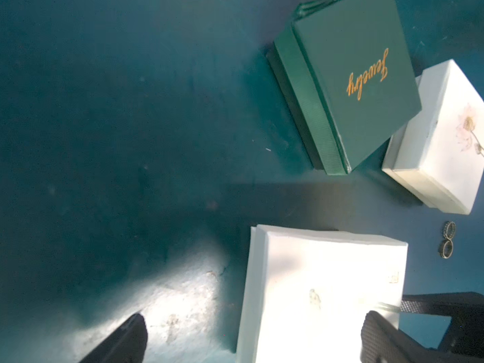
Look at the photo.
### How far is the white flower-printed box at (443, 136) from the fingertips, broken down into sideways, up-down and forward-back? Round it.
right: 0.14 m, up: 0.04 m, forward: 0.11 m

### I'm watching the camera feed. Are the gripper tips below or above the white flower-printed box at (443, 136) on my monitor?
below

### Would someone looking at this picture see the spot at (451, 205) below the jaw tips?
no

